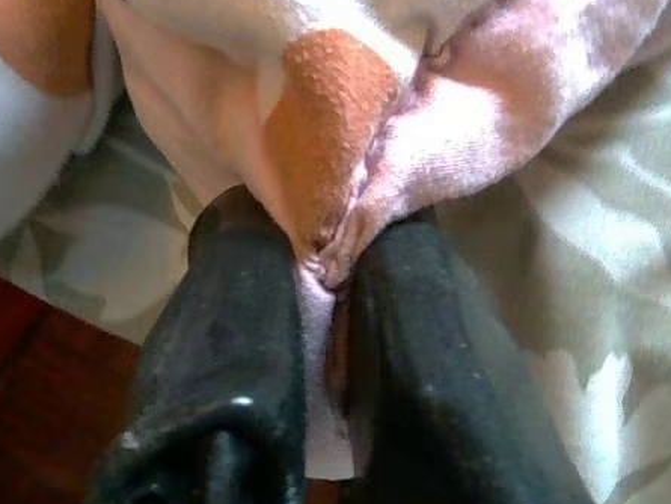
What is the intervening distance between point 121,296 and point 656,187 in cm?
11.3

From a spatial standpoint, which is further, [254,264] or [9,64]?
[9,64]

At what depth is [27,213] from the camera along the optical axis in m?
0.116

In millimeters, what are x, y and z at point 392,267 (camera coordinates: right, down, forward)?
(6, 2, 65)

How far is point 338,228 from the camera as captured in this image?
0.068 m

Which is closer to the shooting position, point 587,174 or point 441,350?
point 441,350

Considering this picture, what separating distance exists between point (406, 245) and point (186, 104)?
0.037 metres

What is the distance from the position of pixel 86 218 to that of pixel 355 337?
0.088 m

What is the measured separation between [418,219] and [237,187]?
0.026 m

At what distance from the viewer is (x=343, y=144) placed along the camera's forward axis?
64 millimetres

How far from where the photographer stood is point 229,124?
0.247 feet

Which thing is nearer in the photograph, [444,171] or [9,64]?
[444,171]

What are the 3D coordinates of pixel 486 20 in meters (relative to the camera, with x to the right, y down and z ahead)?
(0.018, -0.028, 0.073)

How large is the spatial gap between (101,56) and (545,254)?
8.7 centimetres

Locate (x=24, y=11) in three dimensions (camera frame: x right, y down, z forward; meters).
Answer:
(-0.050, -0.039, 0.092)

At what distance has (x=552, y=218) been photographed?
0.112 metres

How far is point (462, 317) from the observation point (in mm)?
62

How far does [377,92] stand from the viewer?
0.065 m

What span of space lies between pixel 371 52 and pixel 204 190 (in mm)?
48

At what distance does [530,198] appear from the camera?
0.367 ft

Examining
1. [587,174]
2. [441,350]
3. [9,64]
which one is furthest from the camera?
[587,174]

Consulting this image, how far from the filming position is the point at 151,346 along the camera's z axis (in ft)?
0.204

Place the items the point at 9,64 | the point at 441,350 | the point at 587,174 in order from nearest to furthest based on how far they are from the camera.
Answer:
the point at 441,350 → the point at 9,64 → the point at 587,174
